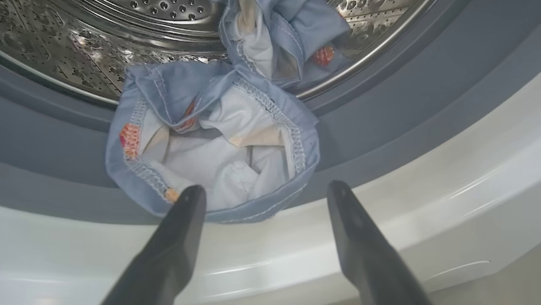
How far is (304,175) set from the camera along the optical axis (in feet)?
0.513

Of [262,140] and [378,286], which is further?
[262,140]

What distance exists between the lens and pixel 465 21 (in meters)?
0.173

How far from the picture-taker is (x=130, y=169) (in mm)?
165

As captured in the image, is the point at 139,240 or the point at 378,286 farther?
the point at 139,240

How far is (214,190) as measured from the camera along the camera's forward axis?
16.3 cm

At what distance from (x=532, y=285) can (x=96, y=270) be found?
54.7cm

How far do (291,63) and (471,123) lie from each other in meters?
0.115

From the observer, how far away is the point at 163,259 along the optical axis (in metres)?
0.075

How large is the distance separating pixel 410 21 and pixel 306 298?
243mm

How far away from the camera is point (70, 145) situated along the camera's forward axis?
16.8cm

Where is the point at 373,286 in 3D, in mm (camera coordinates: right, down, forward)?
(22, 29, 68)

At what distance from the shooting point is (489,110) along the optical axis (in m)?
0.167

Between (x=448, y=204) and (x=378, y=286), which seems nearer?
(x=378, y=286)

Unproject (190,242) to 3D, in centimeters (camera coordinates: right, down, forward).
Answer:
(-2.2, 2.5, 8.6)

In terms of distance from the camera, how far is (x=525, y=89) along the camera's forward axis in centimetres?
16.2

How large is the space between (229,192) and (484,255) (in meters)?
0.281

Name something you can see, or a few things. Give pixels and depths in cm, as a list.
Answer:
- grey seal (443,58): 17.7 cm
